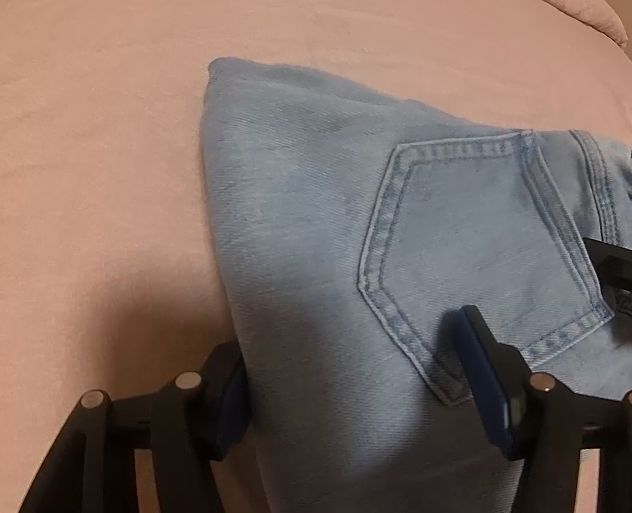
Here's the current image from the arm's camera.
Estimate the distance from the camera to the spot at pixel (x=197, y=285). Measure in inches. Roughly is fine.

5in

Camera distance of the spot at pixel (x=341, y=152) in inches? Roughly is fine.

5in

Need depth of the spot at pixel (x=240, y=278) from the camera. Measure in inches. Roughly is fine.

4in

